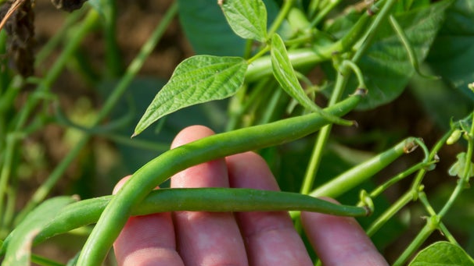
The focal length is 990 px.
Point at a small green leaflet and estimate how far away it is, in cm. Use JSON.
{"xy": [195, 86], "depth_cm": 30.0}
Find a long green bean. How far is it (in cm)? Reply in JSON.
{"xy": [189, 203], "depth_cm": 31.5}
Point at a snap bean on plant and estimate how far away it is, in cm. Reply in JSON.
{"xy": [180, 164], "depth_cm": 31.1}
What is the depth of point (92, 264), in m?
0.290
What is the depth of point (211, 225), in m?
0.326
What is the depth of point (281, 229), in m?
0.336
